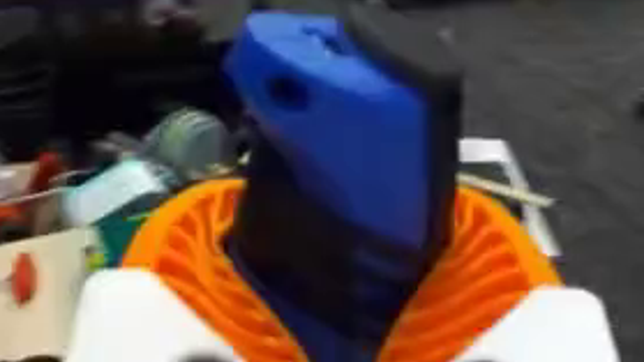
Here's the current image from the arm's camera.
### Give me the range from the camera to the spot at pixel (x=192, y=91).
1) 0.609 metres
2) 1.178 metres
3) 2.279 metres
3

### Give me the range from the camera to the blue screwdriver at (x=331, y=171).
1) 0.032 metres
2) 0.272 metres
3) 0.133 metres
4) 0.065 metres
3

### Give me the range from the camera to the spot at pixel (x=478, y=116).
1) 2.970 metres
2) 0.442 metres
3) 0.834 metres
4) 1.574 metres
1

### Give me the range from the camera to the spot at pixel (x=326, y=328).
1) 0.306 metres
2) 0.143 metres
2

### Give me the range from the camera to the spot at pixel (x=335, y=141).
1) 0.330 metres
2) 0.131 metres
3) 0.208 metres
2

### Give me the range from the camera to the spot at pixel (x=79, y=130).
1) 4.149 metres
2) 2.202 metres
2

